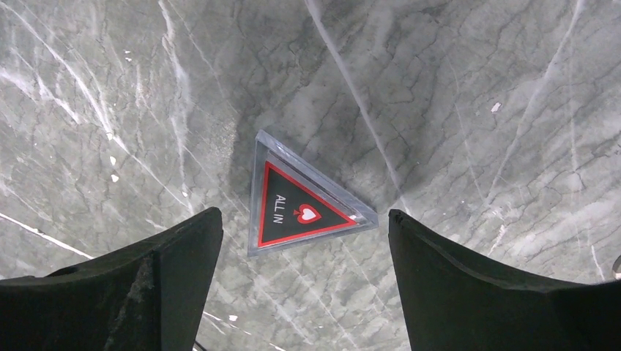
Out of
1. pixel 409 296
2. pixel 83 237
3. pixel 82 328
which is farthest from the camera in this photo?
pixel 83 237

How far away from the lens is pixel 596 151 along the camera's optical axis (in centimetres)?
13.6

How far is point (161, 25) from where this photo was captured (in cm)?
11.9

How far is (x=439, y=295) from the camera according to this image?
0.281 feet

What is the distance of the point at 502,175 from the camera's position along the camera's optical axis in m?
0.14

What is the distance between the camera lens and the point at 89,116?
0.463 ft

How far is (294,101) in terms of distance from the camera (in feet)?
0.43

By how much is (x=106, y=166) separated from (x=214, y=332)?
0.470 feet

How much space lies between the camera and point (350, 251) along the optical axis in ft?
0.58

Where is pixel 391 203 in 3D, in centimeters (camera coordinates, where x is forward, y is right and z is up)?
(15.7, 3.7, -1.5)

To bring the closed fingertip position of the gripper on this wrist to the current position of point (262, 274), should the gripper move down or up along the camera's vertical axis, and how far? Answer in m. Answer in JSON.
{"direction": "down", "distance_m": 0.042}

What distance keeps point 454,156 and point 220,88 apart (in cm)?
10.5

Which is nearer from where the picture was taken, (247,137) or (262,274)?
(247,137)

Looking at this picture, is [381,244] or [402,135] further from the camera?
[381,244]

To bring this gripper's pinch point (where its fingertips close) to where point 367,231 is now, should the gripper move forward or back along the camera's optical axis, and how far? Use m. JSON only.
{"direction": "forward", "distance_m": 0.019}

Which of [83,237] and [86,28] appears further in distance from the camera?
[83,237]

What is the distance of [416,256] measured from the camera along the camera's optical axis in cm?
10.6

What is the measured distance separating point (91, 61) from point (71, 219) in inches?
3.83

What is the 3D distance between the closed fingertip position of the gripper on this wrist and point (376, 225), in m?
0.04

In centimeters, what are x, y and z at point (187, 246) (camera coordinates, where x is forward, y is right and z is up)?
(10.8, -4.4, -2.5)

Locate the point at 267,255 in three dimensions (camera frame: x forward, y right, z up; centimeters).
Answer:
(18.2, -2.8, -4.7)

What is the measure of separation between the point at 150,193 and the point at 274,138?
0.07 m

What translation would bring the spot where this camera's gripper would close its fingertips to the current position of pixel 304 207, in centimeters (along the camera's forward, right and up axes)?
(-0.1, 0.0, 0.3)

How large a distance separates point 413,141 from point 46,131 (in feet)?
0.55

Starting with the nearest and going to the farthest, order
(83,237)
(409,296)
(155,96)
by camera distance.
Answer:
(409,296), (155,96), (83,237)

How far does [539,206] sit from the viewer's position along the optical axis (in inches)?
6.01

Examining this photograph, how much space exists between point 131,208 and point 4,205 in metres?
0.07
